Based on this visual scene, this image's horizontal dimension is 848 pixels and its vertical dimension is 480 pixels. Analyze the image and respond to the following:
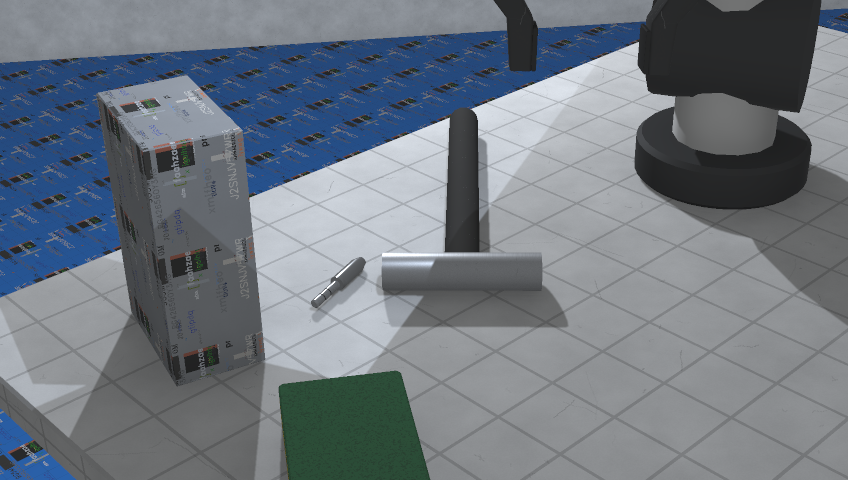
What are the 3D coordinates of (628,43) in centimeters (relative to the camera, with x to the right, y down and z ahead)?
(63.9, -61.4, 377.6)

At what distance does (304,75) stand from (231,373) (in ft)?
9.492

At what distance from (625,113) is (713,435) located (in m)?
0.470

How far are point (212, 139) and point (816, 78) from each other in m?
0.706

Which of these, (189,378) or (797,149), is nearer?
(189,378)

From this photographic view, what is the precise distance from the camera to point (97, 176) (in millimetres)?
3015

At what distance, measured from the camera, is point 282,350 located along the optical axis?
0.784 m

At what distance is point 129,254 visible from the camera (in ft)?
2.563

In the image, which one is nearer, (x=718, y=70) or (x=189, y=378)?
(x=189, y=378)

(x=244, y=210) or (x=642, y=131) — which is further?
(x=642, y=131)

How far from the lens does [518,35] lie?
1.663 feet

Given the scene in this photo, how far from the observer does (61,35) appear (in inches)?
146.18

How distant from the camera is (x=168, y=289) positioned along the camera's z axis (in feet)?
2.354

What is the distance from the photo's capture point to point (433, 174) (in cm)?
100.6

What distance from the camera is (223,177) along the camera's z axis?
2.306 feet

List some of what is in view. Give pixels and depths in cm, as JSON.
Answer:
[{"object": "plug", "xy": [340, 280], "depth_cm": 84.2}, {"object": "hammer", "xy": [462, 235], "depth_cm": 86.1}]

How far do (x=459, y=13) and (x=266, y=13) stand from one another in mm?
610

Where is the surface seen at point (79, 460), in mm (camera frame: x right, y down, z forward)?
(-200, 128, 702)
